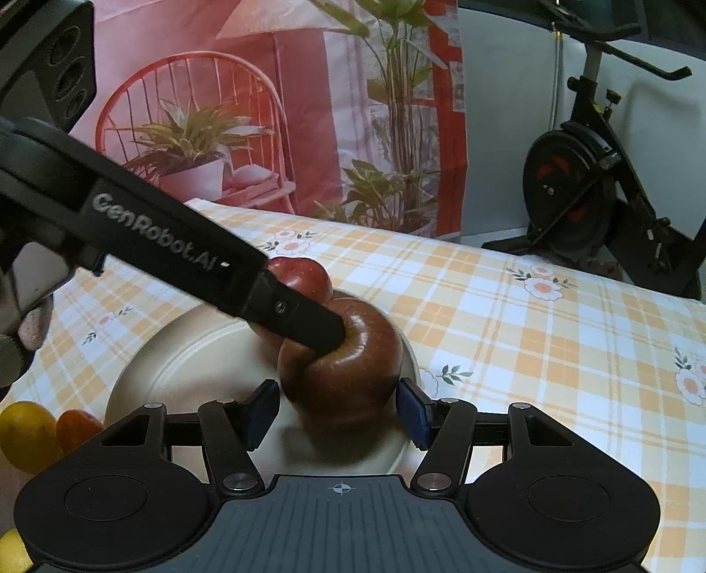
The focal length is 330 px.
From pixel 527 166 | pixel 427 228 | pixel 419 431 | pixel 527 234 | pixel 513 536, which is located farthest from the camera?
pixel 527 234

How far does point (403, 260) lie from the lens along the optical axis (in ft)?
1.050

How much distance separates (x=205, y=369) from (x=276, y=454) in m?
0.091

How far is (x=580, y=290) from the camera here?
0.250 m

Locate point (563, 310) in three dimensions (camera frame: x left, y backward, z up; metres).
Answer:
(-0.191, -0.232, -0.001)

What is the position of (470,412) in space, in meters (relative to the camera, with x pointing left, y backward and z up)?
(-0.039, -0.089, -0.031)

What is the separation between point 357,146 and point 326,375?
719 mm

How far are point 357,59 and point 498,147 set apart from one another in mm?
841

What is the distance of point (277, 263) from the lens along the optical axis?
0.701 feet

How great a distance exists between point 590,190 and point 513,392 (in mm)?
1037

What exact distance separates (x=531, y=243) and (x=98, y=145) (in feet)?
4.778

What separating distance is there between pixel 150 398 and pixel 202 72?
617 mm

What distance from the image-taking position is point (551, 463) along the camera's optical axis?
54 millimetres

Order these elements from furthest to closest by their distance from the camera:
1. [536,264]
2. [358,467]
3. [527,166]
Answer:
[527,166], [536,264], [358,467]

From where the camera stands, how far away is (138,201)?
0.201ft

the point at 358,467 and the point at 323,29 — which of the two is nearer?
the point at 358,467

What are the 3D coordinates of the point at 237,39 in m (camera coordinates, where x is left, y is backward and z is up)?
(0.200, -0.469, 0.535)

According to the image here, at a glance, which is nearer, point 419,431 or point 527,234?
point 419,431

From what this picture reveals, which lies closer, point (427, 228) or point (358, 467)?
point (358, 467)

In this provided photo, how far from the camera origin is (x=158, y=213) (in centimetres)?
6.5

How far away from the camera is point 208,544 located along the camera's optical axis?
4.0cm

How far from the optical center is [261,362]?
22.4cm

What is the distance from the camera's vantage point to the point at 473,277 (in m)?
0.284
